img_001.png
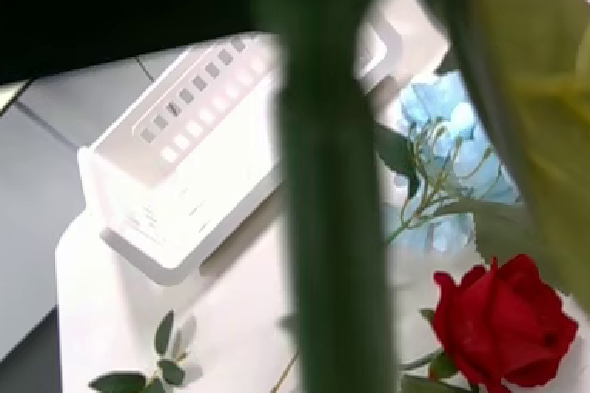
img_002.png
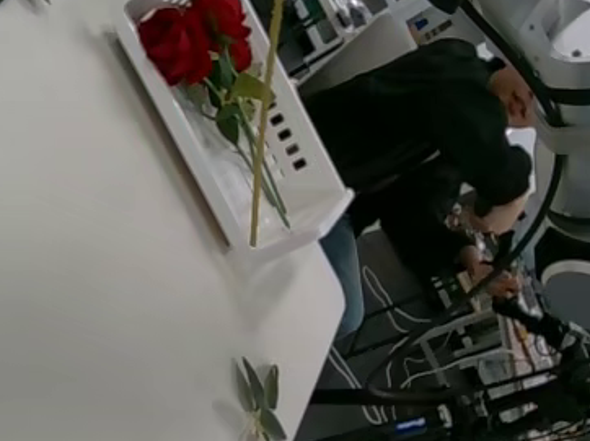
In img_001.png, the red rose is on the right.
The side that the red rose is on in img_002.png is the left.
